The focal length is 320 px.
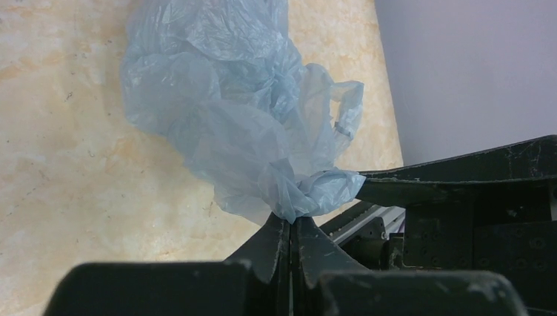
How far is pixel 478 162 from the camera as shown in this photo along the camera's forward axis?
15.9cm

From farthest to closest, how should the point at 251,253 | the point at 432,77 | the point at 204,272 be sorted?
the point at 432,77
the point at 251,253
the point at 204,272

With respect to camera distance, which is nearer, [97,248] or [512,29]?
[97,248]

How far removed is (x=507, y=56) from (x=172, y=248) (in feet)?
2.15

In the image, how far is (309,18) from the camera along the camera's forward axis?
51.3 centimetres

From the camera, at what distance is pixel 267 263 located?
8.0cm

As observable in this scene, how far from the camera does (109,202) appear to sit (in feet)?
0.97

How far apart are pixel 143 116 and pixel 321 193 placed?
0.738 feet

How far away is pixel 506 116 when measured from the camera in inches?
23.61

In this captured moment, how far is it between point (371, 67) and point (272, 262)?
619mm

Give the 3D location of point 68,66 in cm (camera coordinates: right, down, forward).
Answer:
(-18.2, -7.9, 28.4)

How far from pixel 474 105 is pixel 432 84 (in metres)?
0.10

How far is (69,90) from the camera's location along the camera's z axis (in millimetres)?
283

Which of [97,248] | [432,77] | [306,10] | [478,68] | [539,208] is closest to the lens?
[539,208]

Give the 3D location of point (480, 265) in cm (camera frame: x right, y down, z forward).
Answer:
(10.4, 5.6, 15.9)

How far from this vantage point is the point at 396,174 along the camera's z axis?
6.69 inches

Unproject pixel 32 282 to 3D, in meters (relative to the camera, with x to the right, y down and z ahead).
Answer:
(-0.193, 0.098, 0.255)

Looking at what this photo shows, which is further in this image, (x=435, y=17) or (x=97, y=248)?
(x=435, y=17)

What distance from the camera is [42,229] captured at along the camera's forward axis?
0.26m

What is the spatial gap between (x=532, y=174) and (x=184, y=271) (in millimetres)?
169

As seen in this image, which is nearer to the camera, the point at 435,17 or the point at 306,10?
the point at 306,10

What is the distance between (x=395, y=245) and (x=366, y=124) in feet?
0.79

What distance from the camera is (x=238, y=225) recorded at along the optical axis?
0.39m
